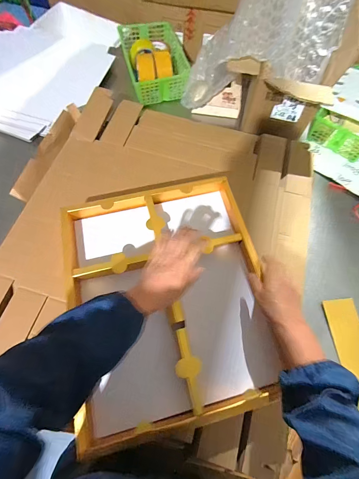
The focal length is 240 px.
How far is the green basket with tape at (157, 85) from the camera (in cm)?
90.9
